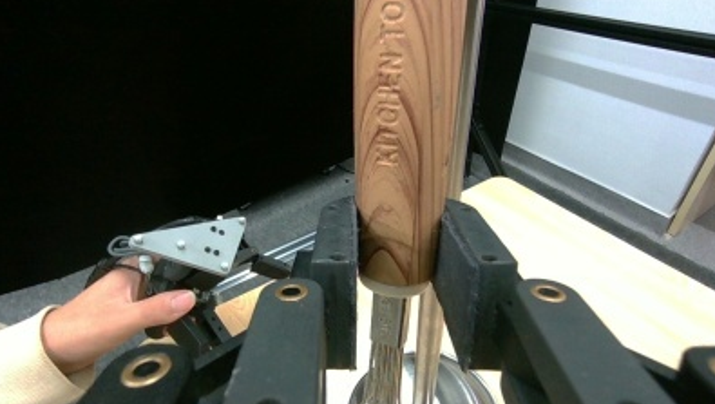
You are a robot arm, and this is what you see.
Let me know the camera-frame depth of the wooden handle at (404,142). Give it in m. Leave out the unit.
0.087
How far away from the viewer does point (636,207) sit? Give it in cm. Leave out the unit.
138.7
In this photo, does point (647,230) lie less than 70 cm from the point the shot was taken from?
no
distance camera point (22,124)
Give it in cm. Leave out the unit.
98.6
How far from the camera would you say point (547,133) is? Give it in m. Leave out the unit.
1.608
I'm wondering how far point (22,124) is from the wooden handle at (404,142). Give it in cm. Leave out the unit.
124.8
